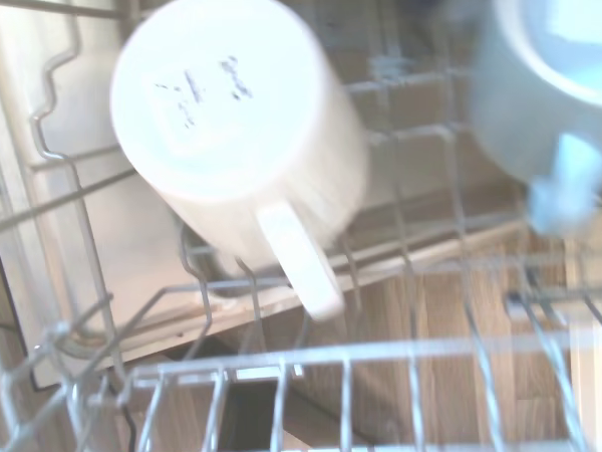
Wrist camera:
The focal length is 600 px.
Seen from the camera, point x=28, y=126 lies at a depth of 42.4 centimetres.
Seen from the camera, the white mug located at x=244, y=133 lies at a depth of 23.4 centimetres.
Seen from the camera, point x=551, y=61 lies at a depth of 21.4 centimetres.
Seen from the camera, point x=223, y=106 lies at a depth of 23.7 centimetres.
Seen from the camera, point x=517, y=21 lies at a depth of 21.7 centimetres.
